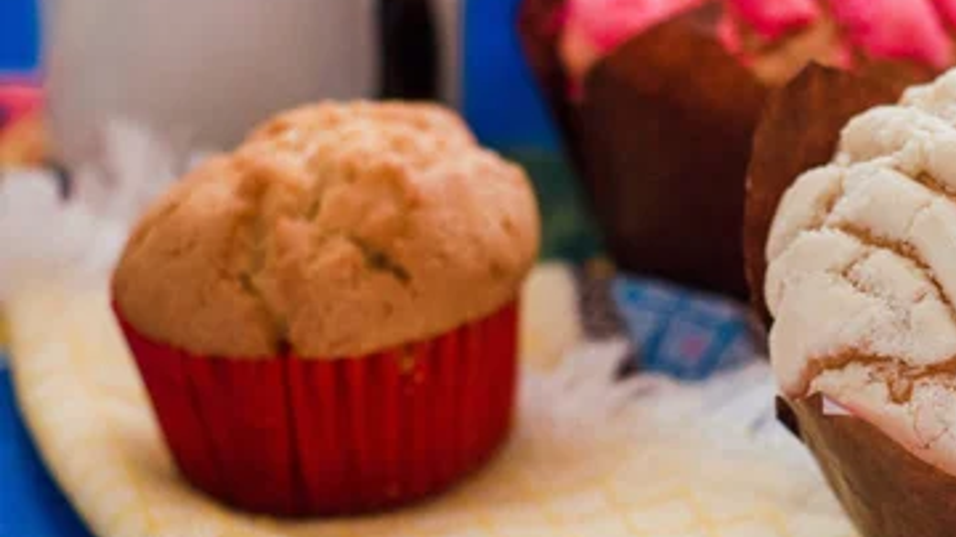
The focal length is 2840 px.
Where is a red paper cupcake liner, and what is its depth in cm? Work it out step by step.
Pixel: (335, 418)
Edge pixels: (160, 429), (511, 408)
Apparent size = sqrt((511 - 160)^2 + (429 - 408)^2) = 352 px
Actual size: about 5.8 cm
Distance from the camera = focal length * actual size / apparent size = 2840 * 5.8 / 352 = 46.8 cm
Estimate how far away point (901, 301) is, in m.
0.411
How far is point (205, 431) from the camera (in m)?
0.463
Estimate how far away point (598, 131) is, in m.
0.533
